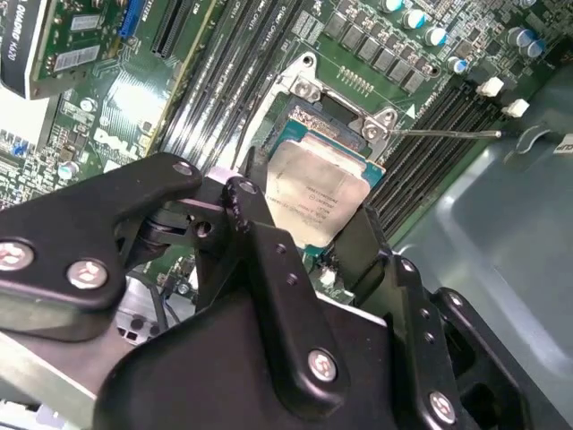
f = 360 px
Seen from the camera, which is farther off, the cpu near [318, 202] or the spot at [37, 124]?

spot at [37, 124]

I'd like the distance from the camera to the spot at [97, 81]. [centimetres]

19.2

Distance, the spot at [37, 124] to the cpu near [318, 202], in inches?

6.5

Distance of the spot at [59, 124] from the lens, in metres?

0.203

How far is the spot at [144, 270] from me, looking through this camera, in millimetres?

259

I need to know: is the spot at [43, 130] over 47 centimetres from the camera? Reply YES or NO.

NO

